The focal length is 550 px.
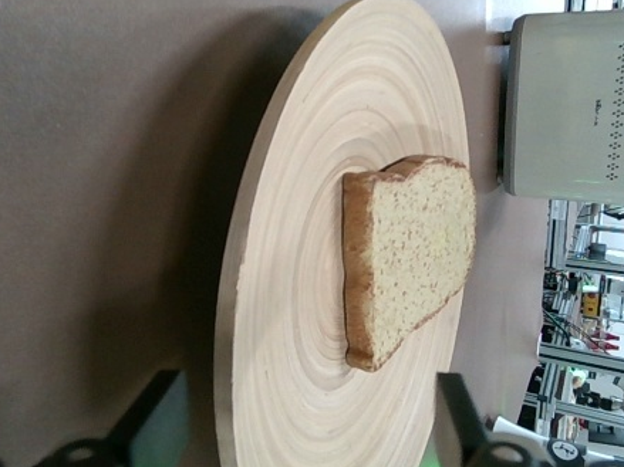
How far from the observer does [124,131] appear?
0.187 meters

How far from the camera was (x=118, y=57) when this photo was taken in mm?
181

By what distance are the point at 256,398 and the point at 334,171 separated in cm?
12.3

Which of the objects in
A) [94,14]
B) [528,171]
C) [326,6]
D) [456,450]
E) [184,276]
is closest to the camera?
[456,450]

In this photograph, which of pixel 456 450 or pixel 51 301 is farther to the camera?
pixel 51 301

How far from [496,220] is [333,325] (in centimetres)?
54.6

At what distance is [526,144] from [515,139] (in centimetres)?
1.6

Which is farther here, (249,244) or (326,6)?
(326,6)

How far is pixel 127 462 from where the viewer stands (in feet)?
0.397

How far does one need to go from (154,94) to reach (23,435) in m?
0.116

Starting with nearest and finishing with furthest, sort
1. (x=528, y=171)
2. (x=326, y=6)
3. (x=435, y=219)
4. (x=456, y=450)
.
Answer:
(x=456, y=450)
(x=326, y=6)
(x=435, y=219)
(x=528, y=171)

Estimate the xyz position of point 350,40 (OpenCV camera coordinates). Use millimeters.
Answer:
(17, -87, 244)

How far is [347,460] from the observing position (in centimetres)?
31.4

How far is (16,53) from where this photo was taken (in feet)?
0.499

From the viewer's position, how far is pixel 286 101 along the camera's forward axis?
19.2 cm

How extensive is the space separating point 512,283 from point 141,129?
88.9cm

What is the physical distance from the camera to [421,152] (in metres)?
0.375

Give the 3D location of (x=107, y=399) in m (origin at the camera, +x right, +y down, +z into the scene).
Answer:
(-0.070, 0.057, 0.196)

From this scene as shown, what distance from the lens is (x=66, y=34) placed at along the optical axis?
164 millimetres

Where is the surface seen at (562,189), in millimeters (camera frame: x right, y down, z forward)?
(337, -59, 719)

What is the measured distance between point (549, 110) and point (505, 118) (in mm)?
83

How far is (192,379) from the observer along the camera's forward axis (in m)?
0.234

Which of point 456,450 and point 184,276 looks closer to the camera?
point 456,450
